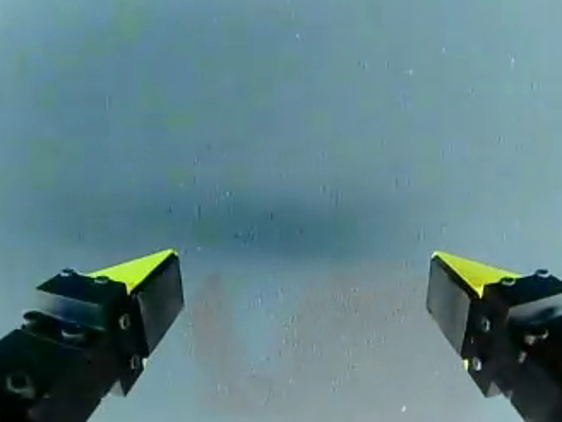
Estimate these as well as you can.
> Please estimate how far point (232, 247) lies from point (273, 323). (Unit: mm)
Roughly 40 mm in a straight line.
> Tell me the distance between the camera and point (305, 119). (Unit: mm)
Maybe 139 mm.
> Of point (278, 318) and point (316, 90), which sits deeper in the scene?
Point (278, 318) is further away.
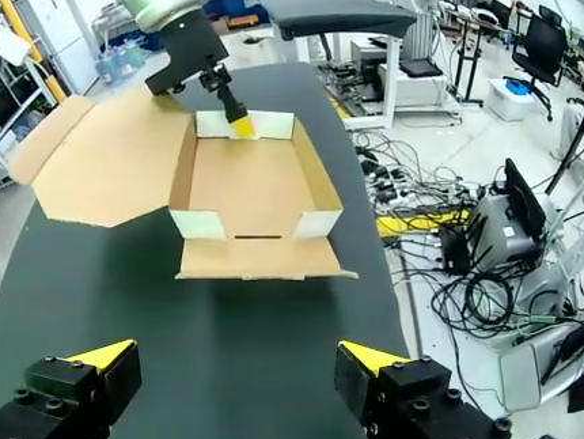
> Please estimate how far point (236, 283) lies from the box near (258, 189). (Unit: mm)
Roughly 109 mm in a straight line.
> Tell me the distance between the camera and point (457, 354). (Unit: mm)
Maybe 800 mm.
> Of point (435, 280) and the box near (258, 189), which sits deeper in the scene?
Point (435, 280) is further away.
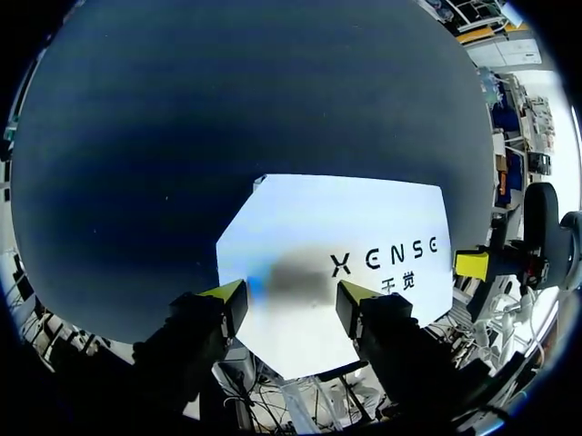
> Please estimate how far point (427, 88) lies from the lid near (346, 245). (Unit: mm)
Roughly 285 mm in a straight line.
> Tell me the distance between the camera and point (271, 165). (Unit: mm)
Maybe 155 mm.
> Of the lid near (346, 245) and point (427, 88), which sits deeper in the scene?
Point (427, 88) is further away.
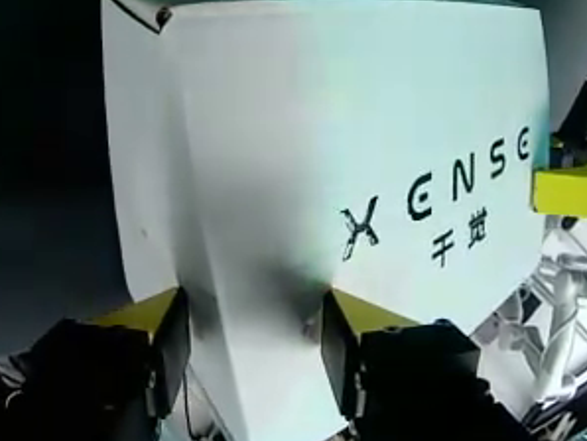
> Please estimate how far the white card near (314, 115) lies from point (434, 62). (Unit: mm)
Roughly 52 mm in a straight line.
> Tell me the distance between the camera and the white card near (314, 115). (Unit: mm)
Maybe 93 mm.
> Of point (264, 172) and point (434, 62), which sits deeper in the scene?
Point (434, 62) is further away.
